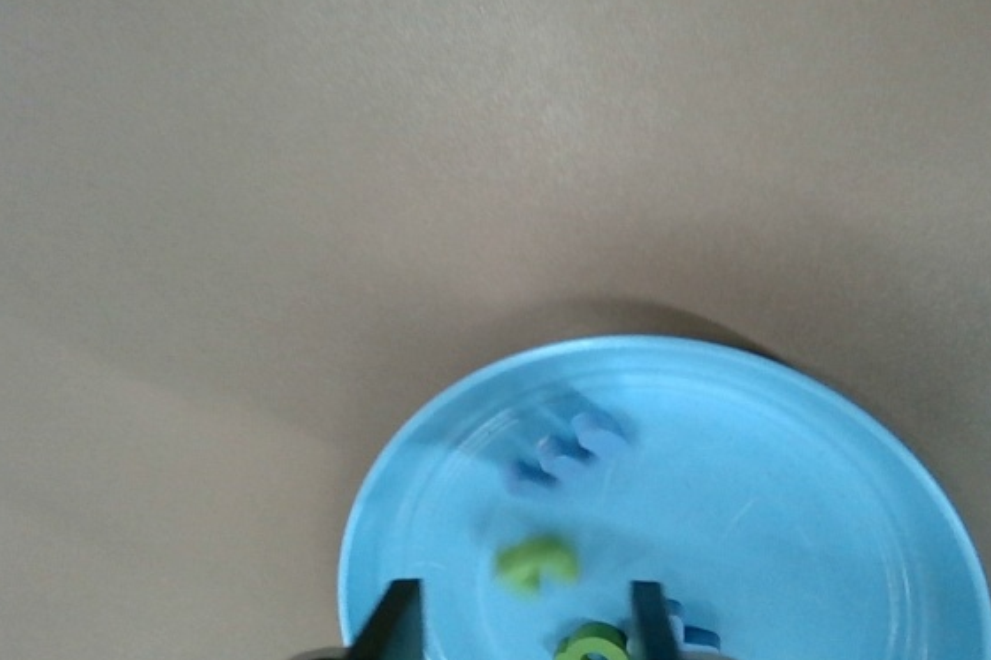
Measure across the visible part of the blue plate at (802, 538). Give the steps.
Physical span ≈ 19.1 cm
Edges: (339, 587), (969, 538)
Span in the image = sqrt((969 - 339)^2 + (587 - 538)^2) = 632 px
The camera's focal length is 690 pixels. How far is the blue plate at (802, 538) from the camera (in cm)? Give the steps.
Depth = focal length * physical span / span in the image = 690 * 19.1 / 632 = 20.9 cm
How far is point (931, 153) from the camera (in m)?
0.184
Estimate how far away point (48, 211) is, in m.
0.237
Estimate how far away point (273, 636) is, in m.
0.271
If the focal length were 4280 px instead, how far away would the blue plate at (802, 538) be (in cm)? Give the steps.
Depth = focal length * physical span / span in the image = 4280 * 19.1 / 632 = 129.3 cm
